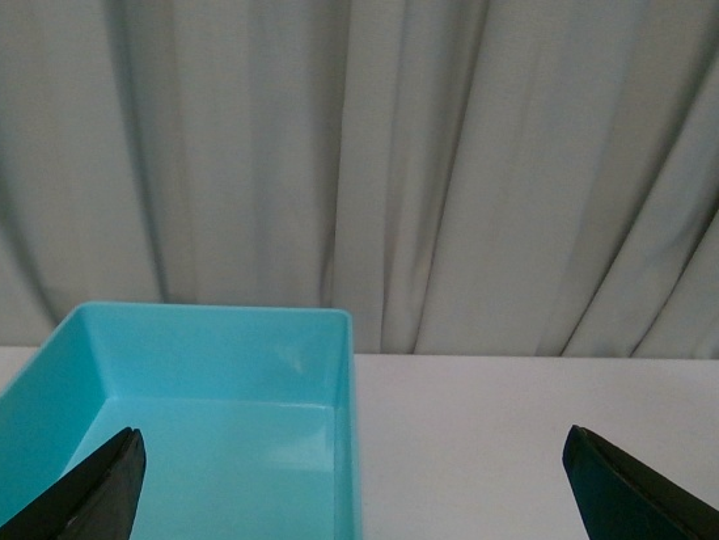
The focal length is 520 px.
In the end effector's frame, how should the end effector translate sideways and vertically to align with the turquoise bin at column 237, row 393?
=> 6.6 cm to the left / 23.2 cm down
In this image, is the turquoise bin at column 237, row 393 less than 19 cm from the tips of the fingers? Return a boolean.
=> False
